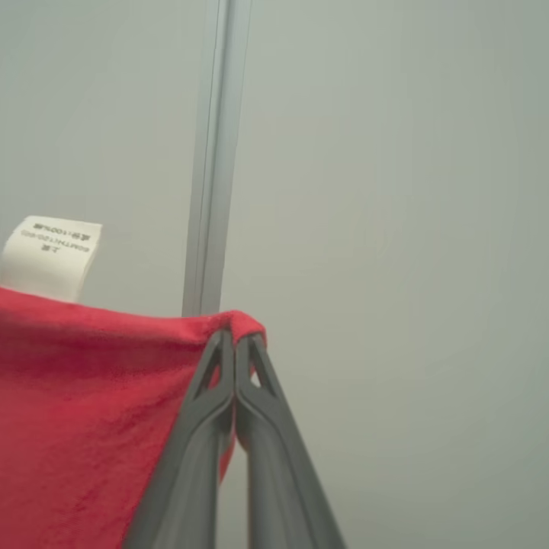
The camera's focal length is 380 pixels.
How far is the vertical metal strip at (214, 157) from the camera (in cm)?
57.0
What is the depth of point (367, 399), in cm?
49.3
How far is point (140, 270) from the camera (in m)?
0.596
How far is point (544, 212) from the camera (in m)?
0.400
